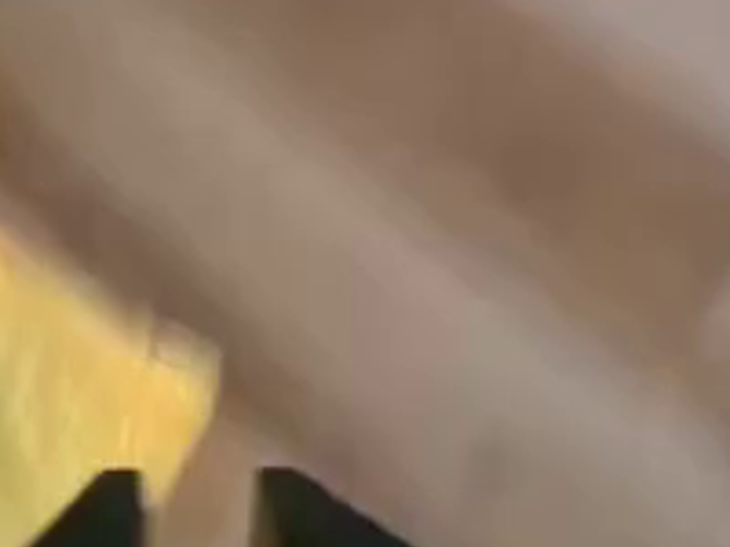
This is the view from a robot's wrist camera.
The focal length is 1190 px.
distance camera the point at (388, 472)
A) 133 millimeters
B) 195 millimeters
B
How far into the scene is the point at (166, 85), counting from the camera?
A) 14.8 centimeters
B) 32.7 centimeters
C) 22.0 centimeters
C
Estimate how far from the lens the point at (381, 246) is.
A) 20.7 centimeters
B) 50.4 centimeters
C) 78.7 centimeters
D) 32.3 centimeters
A
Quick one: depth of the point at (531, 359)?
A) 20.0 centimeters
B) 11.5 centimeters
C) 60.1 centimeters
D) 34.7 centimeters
A
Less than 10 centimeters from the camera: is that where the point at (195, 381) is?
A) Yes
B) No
B
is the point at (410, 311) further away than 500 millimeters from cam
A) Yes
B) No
B
